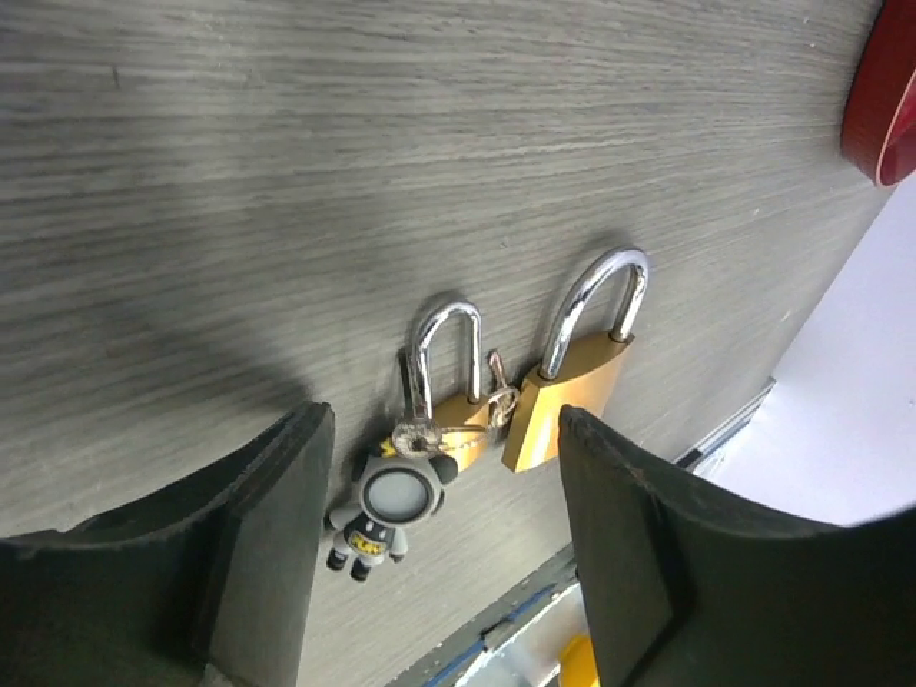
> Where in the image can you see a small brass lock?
(463, 417)
